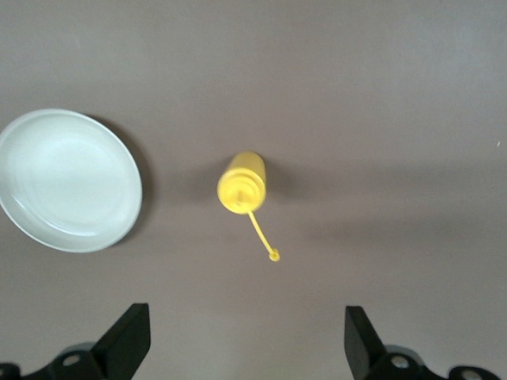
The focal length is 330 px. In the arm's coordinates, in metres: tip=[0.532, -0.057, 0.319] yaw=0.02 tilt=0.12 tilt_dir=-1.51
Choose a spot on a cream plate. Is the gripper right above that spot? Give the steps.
Cream plate: pixel (67, 183)
Spot straight below the gripper: (258, 210)
Error right in the image: about -0.273 m
Error up in the image: about 0.001 m
Image right, in the arm's axes = (cos(yaw), sin(yaw)) = (cos(0.02), sin(0.02)) = (1.000, 0.020)
Image up, in the arm's axes = (-sin(yaw), cos(yaw)) = (-0.020, 1.000)
Move = error right * image right + error up * image up = -0.273 * (1.000, 0.020) + 0.001 * (-0.020, 1.000) = (-0.273, -0.004) m
Target = tip + move = (0.532, -0.057) + (-0.273, -0.004) = (0.259, -0.061) m
Length of the move = sqrt((-0.273)^2 + (-0.004)^2) = 0.273 m
Lined up (within 0.02 m)? 0.273 >= 0.02, so no
